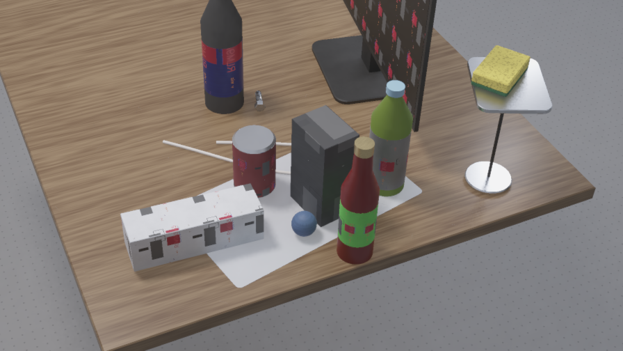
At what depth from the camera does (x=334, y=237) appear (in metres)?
1.515

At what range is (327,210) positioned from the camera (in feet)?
4.967

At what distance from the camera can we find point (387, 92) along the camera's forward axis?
1.476 m

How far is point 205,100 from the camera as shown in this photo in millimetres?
1762

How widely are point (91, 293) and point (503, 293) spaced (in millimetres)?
1480

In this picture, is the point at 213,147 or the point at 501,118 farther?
the point at 213,147

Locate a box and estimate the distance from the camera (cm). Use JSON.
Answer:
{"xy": [320, 161], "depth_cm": 144.2}

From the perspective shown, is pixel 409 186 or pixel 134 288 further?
pixel 409 186

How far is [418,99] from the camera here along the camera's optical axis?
1559 millimetres

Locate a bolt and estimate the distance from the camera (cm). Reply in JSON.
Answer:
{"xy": [259, 102], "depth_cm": 175.4}

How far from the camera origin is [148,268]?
4.765ft

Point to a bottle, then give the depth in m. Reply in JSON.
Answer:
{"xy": [359, 206], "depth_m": 1.386}

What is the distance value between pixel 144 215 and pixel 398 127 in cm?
43.6

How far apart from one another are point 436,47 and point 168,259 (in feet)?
2.648

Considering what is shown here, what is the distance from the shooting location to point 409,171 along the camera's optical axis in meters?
1.645

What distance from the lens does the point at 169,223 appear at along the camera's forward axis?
4.699 ft

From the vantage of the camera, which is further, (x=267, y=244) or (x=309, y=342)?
(x=309, y=342)

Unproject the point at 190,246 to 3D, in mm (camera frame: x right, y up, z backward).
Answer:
(-193, -114, -1456)

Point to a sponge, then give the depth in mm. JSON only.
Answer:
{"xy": [500, 70], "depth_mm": 1473}

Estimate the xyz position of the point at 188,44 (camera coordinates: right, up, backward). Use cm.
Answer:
(-26.0, 27.8, -192.5)

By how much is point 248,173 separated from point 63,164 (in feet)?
1.152
